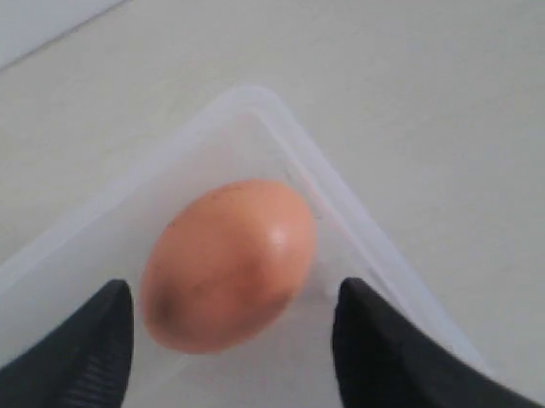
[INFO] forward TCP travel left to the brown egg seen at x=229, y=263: 0.017 metres
